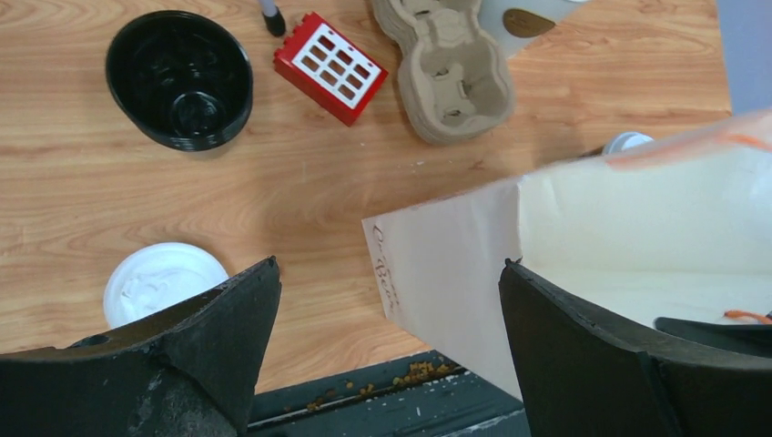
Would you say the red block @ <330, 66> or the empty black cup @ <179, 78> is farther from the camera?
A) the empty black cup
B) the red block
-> B
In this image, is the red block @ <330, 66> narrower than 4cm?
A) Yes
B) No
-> B
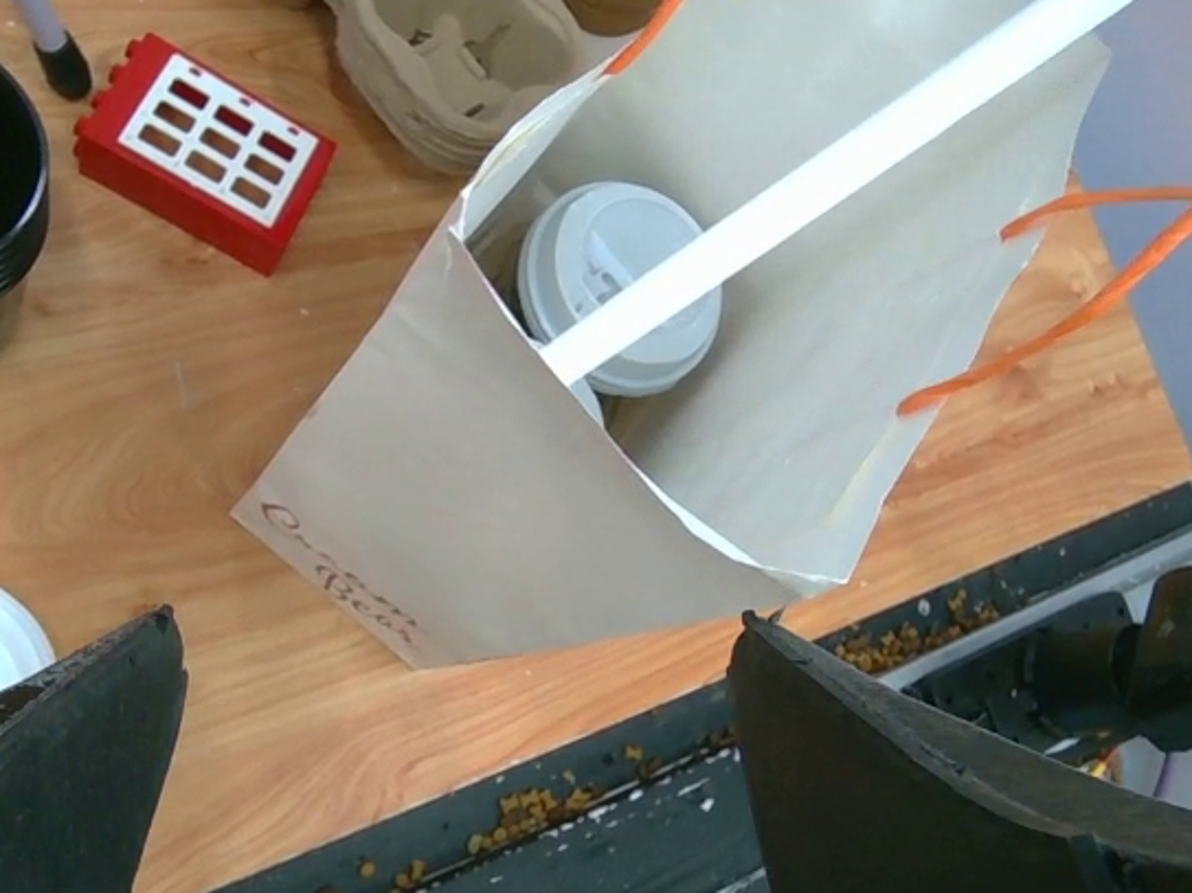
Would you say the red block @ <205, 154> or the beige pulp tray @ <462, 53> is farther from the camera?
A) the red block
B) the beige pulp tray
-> B
